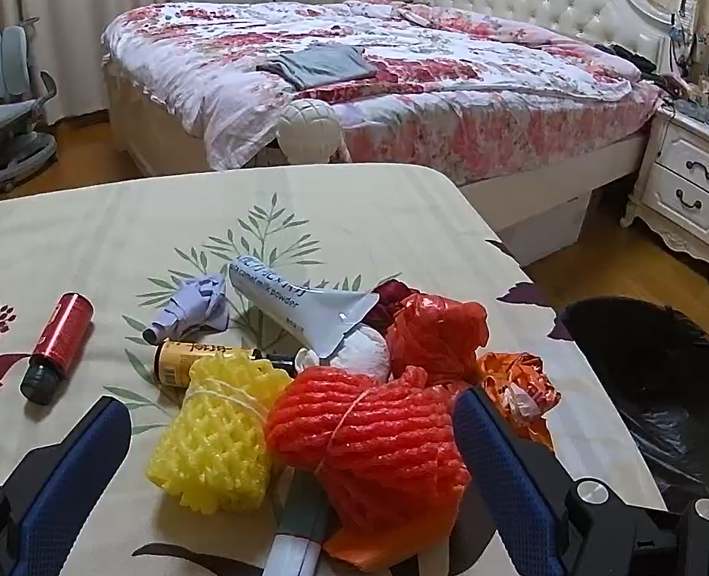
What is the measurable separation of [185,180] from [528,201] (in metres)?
1.00

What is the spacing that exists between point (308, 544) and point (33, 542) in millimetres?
127

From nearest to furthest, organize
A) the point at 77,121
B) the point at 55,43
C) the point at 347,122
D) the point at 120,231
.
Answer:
the point at 120,231 < the point at 347,122 < the point at 55,43 < the point at 77,121

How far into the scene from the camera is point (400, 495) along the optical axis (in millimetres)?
156

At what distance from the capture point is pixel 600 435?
23.0cm

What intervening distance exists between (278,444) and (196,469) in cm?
3.1

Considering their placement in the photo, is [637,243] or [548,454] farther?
[637,243]

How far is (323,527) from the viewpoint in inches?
6.70

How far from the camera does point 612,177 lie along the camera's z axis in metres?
1.52

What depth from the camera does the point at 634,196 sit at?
1.67 metres

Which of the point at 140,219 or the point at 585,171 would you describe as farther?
the point at 585,171

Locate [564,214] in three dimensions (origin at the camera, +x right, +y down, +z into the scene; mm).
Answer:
(715, -239, 1438)

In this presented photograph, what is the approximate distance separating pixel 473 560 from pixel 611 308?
0.36 m

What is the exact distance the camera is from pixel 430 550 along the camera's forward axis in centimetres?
17.3

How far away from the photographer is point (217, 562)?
0.520 ft

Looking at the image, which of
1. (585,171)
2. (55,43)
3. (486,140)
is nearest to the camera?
(486,140)

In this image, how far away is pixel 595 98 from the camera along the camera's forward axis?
1.16m

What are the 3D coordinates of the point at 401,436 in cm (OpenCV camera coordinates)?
(1.7, 5.1, 15.3)

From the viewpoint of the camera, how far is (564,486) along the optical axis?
7.8 centimetres

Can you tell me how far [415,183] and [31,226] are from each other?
1.228 ft

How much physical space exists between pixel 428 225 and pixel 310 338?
0.20 metres

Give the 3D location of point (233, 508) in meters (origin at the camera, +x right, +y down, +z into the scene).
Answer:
(-0.045, 0.088, 0.163)
